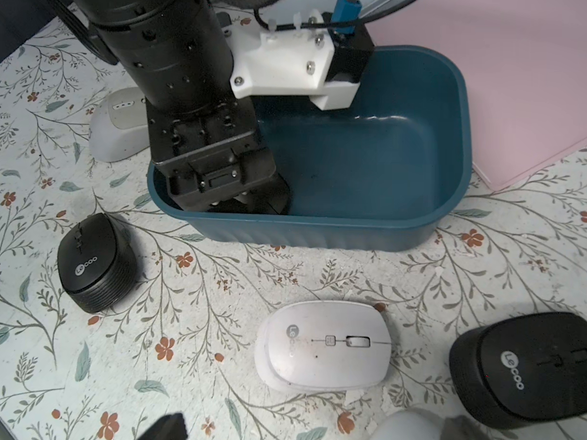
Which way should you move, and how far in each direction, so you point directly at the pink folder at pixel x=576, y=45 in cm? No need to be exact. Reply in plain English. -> Lining up the fingers on the pink folder at pixel x=576, y=45 means moving them 25cm to the right and 11cm up.
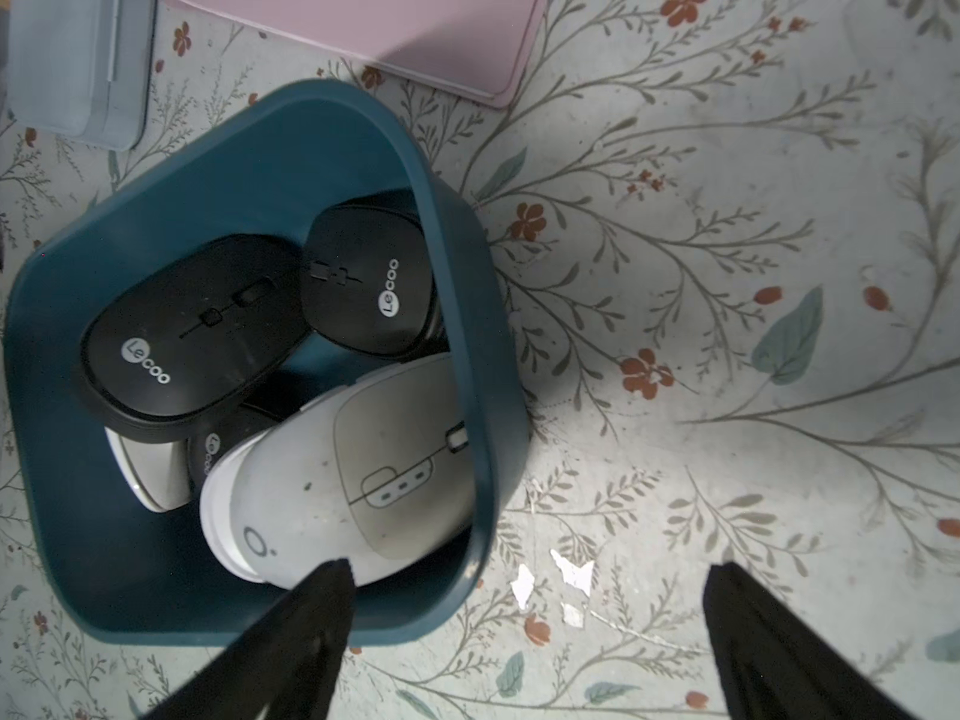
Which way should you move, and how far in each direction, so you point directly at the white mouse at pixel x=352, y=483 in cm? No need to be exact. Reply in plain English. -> Lining up the fingers on the white mouse at pixel x=352, y=483 means moving them 5cm to the left and 0cm up.
